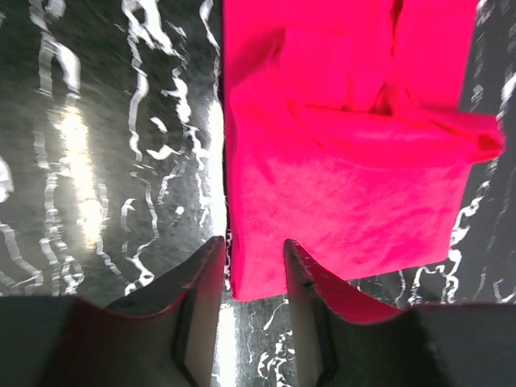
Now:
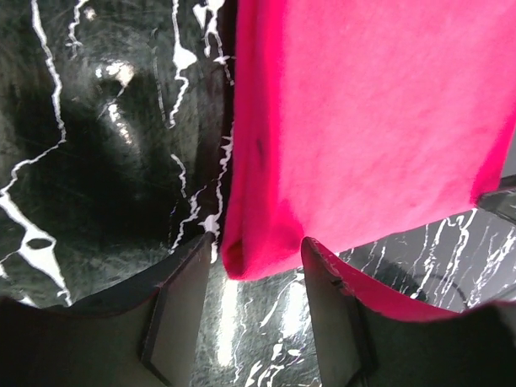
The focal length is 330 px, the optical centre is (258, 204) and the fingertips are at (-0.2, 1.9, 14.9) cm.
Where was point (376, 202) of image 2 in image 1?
[327, 261]
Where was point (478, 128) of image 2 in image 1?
[417, 210]
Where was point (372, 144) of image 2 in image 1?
[315, 230]
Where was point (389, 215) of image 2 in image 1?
[339, 269]
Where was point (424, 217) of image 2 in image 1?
[375, 269]
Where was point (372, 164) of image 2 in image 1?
[320, 239]
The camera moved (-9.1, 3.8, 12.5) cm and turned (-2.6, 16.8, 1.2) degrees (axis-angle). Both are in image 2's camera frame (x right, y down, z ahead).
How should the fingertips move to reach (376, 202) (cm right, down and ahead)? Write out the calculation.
In image 1: (327, 261)
Lens distortion: small
Without the rotation = (327, 261) rotated by (2.6, -16.8, -1.2) degrees = (230, 244)
Shift in x = 230 - 376 = -146 px
Pixels from centre = 230 - 258 = -28 px
Depth = (focal length * move right - pixels from centre * move ahead) / shift = (330 * (-9.1) - (-28) * 12.5) / (-146) = (-3003 - (-350)) / (-146) = -2653 / (-146) = 18.2 cm
Right of the camera = (x - centre x) * depth / focal length = (376 - 258) * 18.2 / 330 = 6.5 cm
Down from the camera = (y - centre y) * depth / focal length = (202 - 204) * 18.2 / 330 = -0.1 cm
Offset = (right, down, depth) - fingertips = (6.5, -0.1, 18.2) - (-0.2, 1.9, 14.9) = (6.7, -2.0, 3.3) cm
If I closed now, would that point be between the fingertips? no
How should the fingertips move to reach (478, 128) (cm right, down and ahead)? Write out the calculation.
In image 1: (417, 210)
Lens distortion: small
Without the rotation = (417, 210) rotated by (2.6, -16.8, -1.2) degrees = (310, 193)
Shift in x = 310 - 478 = -168 px
Pixels from centre = 310 - 258 = 52 px
Depth = (focal length * move right - pixels from centre * move ahead) / shift = (330 * (-9.1) - 52 * 12.5) / (-168) = (-3003 - 650) / (-168) = -3653 / (-168) = 21.7 cm
Right of the camera: about 14.7 cm
Down from the camera: about -5.1 cm
Offset = (right, down, depth) - fingertips = (14.7, -5.1, 21.7) - (-0.2, 1.9, 14.9) = (14.9, -7.0, 6.8) cm
If I closed now, would that point be between the fingertips? no
